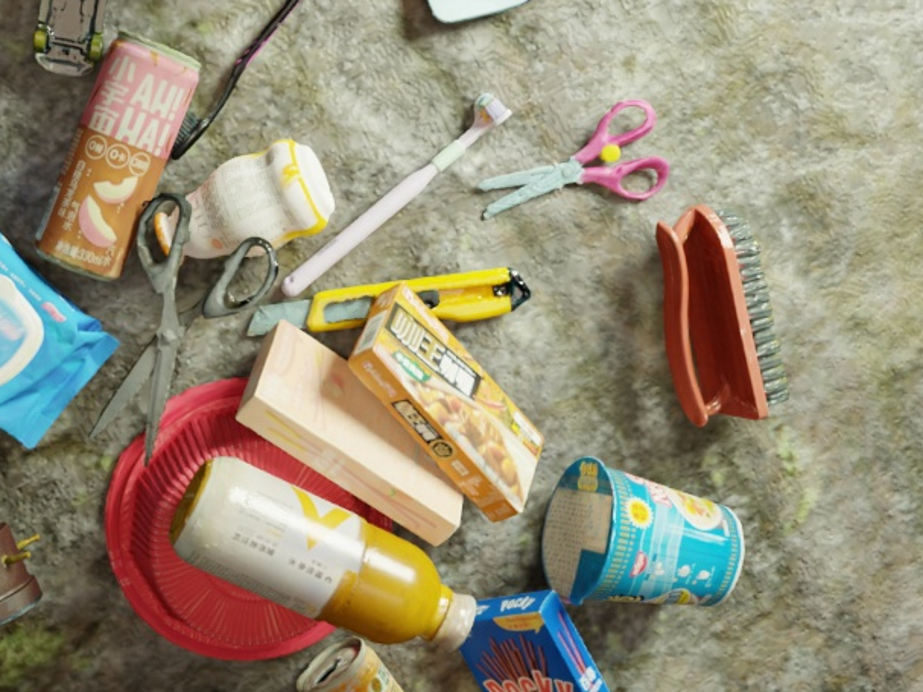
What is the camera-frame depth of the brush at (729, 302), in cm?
93.4
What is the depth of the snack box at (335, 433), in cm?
89.3
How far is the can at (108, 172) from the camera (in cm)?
86.1
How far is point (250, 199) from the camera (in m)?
0.845
